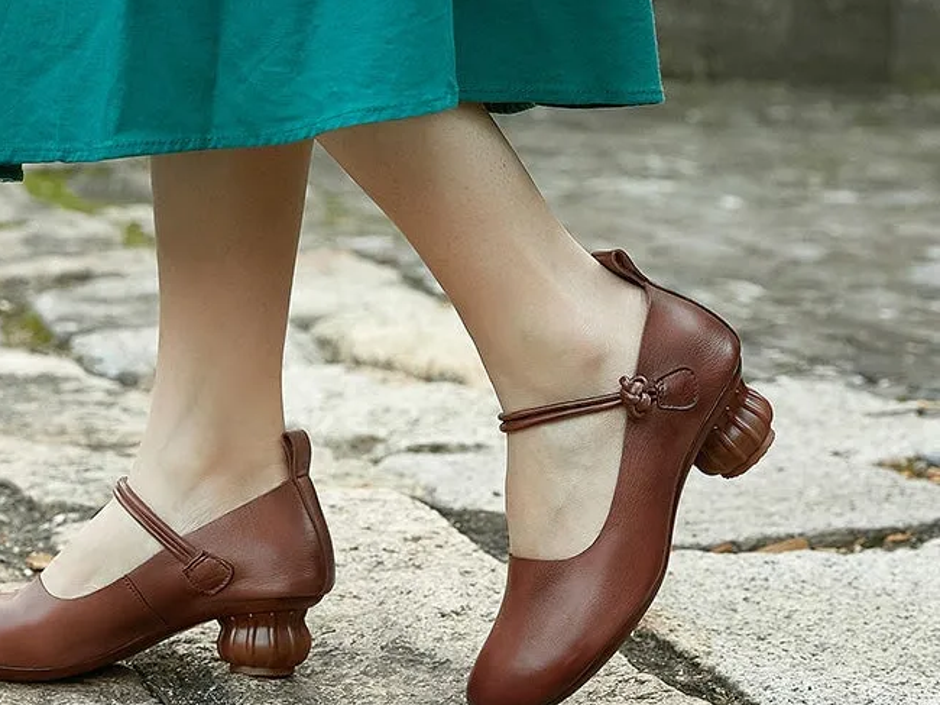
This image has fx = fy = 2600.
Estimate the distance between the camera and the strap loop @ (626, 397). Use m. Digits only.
1.32
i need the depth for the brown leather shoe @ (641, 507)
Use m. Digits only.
1.33
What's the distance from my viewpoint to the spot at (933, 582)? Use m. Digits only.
1.58
